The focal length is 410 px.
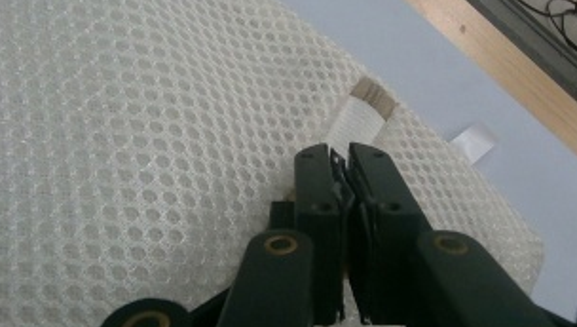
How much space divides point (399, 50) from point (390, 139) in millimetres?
55

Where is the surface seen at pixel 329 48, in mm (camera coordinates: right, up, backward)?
(13, 36, -128)

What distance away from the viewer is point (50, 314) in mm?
77

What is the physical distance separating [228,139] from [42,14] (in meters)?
0.05

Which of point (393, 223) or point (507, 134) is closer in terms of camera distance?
point (393, 223)

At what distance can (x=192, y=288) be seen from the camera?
0.08 meters

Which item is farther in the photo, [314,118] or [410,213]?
[314,118]

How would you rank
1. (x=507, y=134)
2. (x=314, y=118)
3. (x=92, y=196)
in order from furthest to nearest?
(x=507, y=134)
(x=314, y=118)
(x=92, y=196)

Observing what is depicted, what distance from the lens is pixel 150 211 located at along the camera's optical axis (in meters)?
0.08

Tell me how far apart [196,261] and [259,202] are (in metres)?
0.02

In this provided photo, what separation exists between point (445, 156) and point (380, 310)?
0.06 meters

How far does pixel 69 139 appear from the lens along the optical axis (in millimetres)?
80

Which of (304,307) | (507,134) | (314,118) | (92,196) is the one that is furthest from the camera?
(507,134)

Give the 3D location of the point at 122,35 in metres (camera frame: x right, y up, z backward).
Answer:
(-0.037, 0.029, -0.093)

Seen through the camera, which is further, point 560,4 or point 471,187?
point 560,4

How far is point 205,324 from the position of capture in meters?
0.06

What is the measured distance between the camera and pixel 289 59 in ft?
0.40

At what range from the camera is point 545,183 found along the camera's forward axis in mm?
156

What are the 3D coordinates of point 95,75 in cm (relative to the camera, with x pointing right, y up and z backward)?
(-3.9, 1.8, -8.4)

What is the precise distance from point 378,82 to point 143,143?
8.1 cm

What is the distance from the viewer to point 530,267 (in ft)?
0.39

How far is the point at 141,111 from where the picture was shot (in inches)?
3.33

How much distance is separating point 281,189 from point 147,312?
42mm
